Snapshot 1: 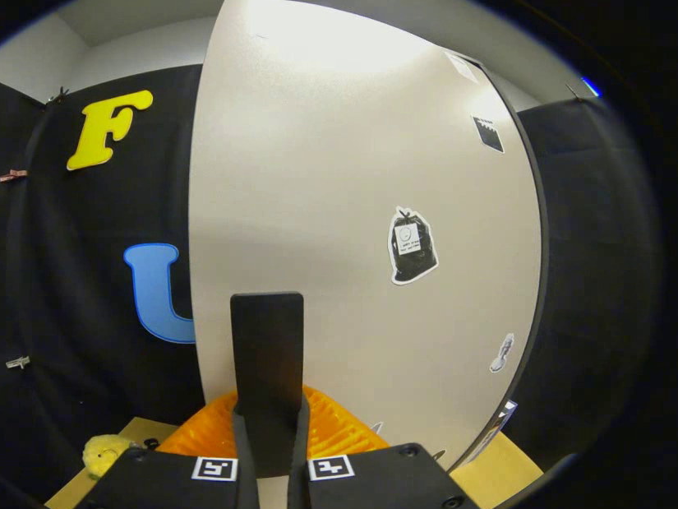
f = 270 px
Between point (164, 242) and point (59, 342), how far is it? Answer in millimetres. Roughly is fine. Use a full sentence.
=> From point (59, 342) to point (164, 242) it is 501 mm.
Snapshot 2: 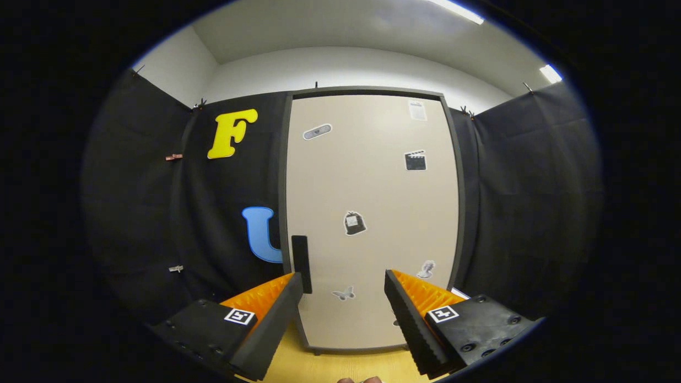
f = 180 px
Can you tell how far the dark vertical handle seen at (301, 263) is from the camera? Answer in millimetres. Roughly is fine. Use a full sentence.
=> From the lens, the dark vertical handle seen at (301, 263) is about 331 mm away.
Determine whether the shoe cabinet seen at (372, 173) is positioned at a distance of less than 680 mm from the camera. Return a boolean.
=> true
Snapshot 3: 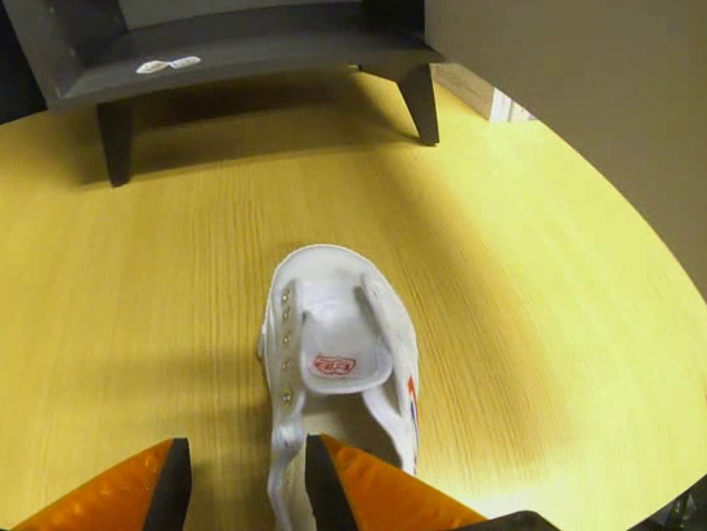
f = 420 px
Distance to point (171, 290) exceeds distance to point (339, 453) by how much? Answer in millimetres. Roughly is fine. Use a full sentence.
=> Point (171, 290) sits deeper in the scene than point (339, 453), by 150 mm.
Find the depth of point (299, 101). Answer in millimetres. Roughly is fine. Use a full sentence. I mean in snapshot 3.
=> Point (299, 101) is at a depth of 487 mm.
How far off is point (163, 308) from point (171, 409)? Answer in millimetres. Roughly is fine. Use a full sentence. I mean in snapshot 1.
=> The 3D distance between point (171, 409) and point (163, 308) comes to 352 mm.
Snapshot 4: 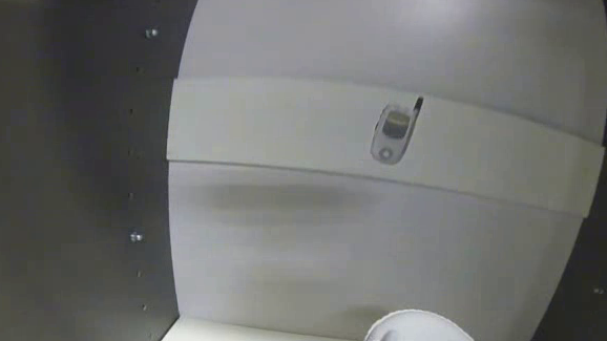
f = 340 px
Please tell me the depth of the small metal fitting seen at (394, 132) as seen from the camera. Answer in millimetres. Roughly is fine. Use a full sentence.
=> The range from the camera to the small metal fitting seen at (394, 132) is 228 mm.
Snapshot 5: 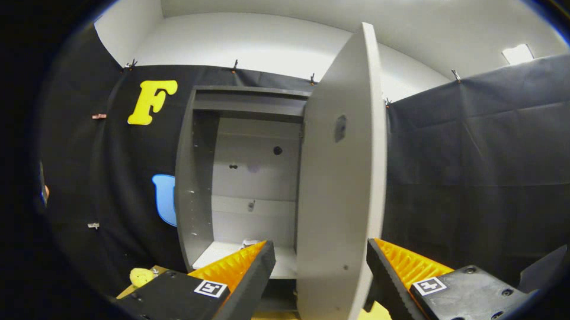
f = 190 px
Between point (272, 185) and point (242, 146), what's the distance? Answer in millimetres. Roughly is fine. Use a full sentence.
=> distance from point (272, 185) to point (242, 146) is roughly 217 mm
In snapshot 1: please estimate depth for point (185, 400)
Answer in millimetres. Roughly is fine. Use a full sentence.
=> In camera coordinates, point (185, 400) has a depth of 538 mm.
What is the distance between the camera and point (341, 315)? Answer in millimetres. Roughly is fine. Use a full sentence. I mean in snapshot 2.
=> The distance from the camera to point (341, 315) is 325 mm.
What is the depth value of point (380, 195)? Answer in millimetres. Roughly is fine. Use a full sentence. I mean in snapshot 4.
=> In camera coordinates, point (380, 195) has a depth of 235 mm.
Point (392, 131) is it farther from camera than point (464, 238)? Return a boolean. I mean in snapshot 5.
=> true
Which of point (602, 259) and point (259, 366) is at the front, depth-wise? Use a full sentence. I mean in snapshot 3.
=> Weighing point (602, 259) against point (259, 366) for camera distance, the nearer is point (259, 366).
